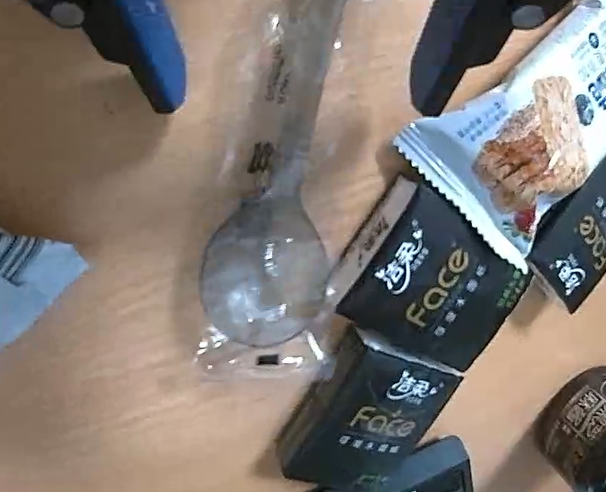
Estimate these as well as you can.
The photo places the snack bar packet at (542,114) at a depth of 12.4 cm.
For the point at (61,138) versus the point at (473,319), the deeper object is the point at (473,319).
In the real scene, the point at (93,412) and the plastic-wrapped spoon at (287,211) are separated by 10.3 cm, point to point.
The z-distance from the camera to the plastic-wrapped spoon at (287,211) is 13.6 cm.
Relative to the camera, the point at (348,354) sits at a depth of 15.3 cm.
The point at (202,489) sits 17.4 cm from the camera.
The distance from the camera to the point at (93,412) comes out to 15.0 cm.
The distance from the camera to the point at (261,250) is 13.2 cm.
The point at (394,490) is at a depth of 17.8 cm.
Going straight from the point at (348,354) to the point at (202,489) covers 9.1 cm.
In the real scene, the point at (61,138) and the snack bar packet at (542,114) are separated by 14.4 cm, point to point.
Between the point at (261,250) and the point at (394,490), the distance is 12.6 cm.
